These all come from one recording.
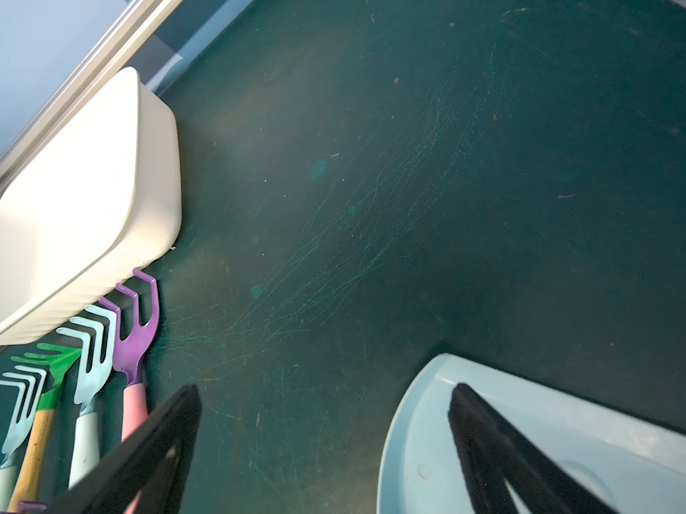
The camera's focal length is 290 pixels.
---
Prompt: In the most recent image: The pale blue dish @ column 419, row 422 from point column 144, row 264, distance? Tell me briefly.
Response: Roughly 0.305m in a straight line.

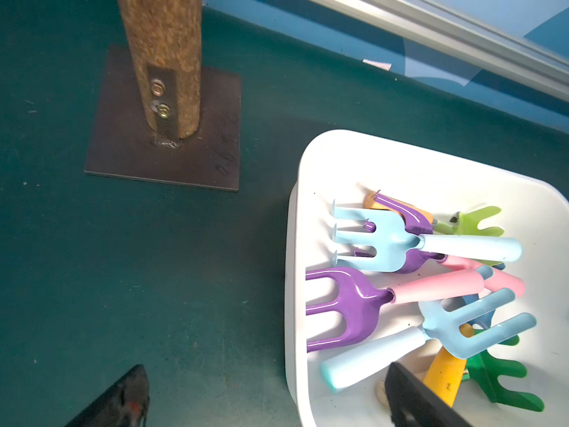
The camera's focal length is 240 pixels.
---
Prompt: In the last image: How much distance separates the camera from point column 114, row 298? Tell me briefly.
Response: 0.186m, roughly.

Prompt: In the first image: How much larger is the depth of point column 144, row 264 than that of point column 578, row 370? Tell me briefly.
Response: Close to 0.139m.

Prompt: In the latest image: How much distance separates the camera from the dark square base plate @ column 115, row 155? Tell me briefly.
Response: 0.217m or so.

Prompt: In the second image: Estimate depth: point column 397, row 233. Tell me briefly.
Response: 0.261m from the camera.

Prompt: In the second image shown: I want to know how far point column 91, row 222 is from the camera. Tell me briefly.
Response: Approximately 0.197m.

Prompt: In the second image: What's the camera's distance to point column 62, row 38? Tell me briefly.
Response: Close to 0.235m.

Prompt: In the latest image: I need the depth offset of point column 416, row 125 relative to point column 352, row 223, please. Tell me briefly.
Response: Something like 0.089m.

